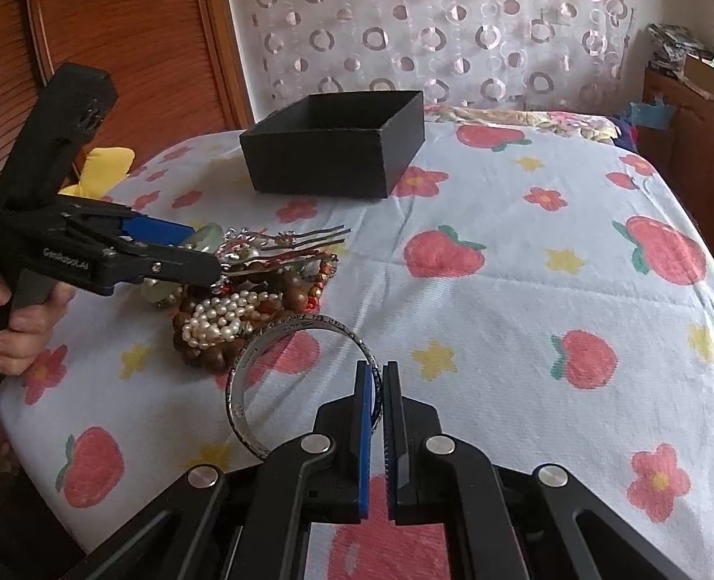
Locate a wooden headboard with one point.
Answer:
(56, 7)

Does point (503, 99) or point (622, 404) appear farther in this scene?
point (503, 99)

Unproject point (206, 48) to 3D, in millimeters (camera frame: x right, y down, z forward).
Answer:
(-579, -894, 1039)

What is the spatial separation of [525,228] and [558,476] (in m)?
0.193

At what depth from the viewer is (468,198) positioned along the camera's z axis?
255mm

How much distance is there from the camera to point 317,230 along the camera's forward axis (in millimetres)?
249

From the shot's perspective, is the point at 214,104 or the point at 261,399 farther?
the point at 214,104

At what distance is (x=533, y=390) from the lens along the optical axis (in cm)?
13.9

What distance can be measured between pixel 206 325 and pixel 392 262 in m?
0.112

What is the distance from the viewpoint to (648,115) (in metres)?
1.118

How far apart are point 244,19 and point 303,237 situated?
233.8cm

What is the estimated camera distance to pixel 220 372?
171 millimetres

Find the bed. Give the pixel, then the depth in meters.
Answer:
[524, 299], 0.177 meters

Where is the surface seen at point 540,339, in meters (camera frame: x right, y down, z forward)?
(0.088, 0.025, 0.157)

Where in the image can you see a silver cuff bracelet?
[261,363]

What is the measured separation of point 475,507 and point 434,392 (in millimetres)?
93

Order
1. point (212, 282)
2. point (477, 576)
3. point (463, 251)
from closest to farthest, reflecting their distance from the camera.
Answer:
point (477, 576) → point (212, 282) → point (463, 251)

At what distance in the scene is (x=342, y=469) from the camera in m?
0.074

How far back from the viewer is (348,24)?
1655 millimetres

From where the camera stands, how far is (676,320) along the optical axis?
0.473 ft
